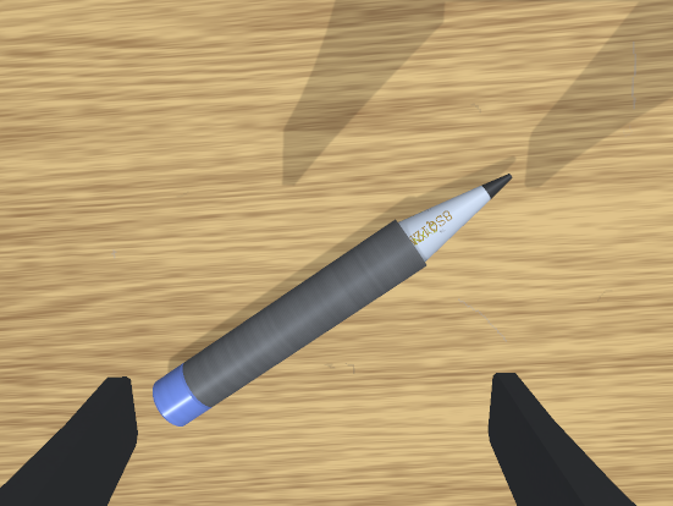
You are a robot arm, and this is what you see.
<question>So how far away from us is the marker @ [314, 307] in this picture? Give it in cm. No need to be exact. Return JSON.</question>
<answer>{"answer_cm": 17}</answer>
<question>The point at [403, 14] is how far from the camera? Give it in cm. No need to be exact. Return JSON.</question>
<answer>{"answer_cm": 18}</answer>
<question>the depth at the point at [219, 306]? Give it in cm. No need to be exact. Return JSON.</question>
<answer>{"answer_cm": 19}</answer>
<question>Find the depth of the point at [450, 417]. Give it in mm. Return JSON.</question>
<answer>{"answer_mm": 198}</answer>
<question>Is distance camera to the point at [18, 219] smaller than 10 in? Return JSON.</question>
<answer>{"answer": true}</answer>
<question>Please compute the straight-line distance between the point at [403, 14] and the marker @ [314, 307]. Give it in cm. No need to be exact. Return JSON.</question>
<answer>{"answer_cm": 10}</answer>
